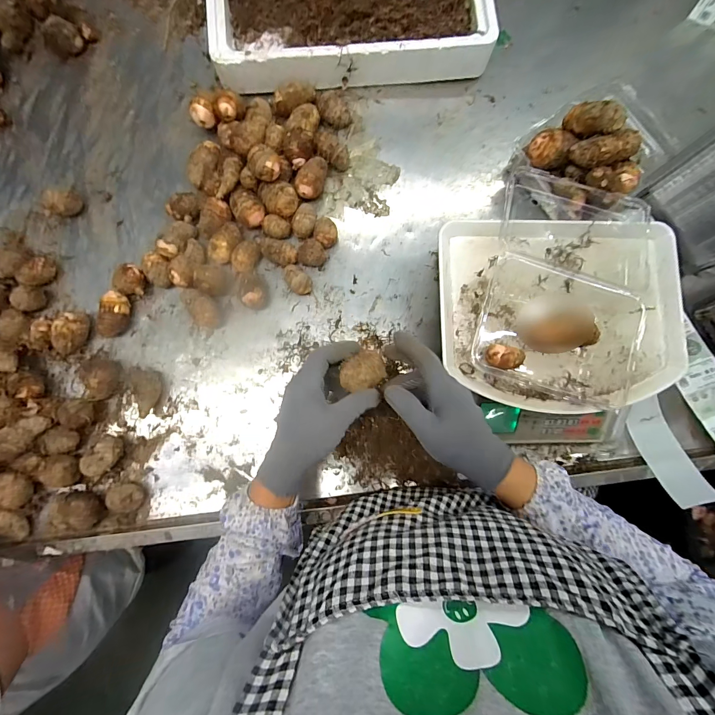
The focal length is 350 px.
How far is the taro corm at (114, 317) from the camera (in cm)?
51.8
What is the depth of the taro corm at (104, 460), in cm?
48.8
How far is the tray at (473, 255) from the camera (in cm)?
41.8
